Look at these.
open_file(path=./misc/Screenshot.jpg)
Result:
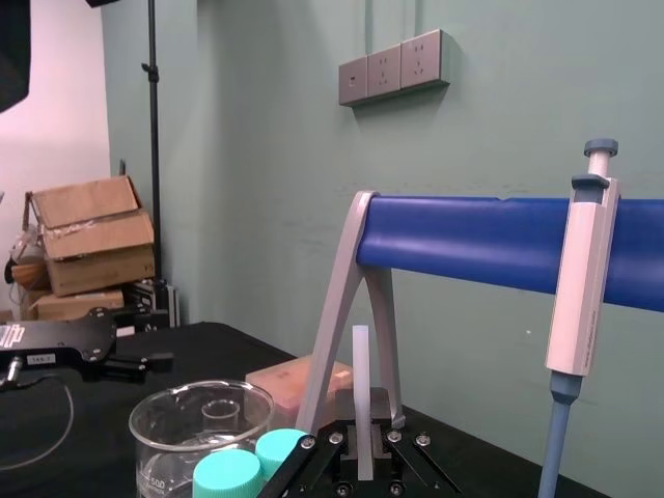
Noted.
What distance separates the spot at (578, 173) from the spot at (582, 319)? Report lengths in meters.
About 0.464 m apart.
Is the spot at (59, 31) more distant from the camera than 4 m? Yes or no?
no
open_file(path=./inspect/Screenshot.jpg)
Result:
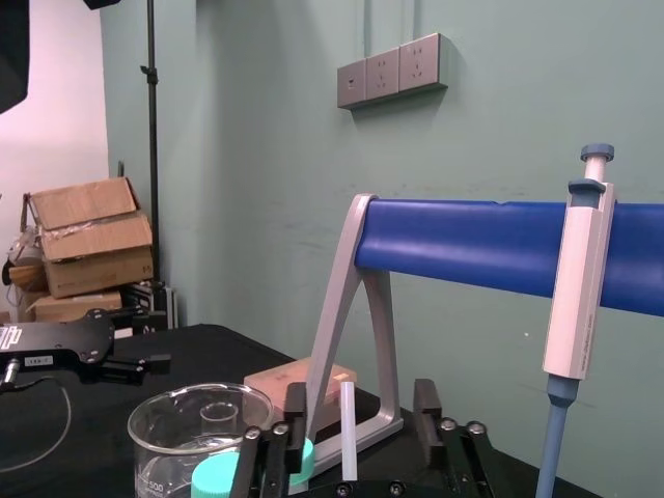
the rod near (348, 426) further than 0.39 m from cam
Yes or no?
no
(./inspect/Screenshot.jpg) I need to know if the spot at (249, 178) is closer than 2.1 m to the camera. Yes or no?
yes
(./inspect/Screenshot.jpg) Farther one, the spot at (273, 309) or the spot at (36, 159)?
Probably the spot at (36, 159).
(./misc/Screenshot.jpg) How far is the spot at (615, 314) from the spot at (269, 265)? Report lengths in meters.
~0.896 m
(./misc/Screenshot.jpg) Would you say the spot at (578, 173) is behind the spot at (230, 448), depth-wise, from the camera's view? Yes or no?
yes
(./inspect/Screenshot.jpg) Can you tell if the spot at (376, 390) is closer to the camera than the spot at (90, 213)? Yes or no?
yes
